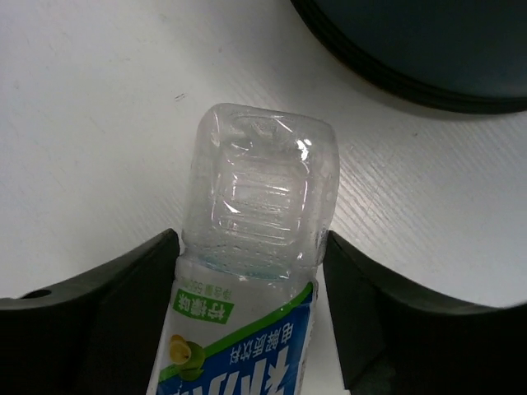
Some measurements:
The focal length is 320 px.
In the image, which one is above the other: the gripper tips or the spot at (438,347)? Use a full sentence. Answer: In the image, the gripper tips are above the spot at (438,347).
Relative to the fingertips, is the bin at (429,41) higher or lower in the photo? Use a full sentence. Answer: The bin at (429,41) is higher in the photo.
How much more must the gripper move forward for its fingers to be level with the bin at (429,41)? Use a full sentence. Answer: In the gripper's forward direction, the gap from the tips to the bin at (429,41) measures 2.1 inches.
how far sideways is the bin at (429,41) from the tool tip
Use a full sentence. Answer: The lateral shift required before the jaws line up with the bin at (429,41) is 2.9 inches to the right.
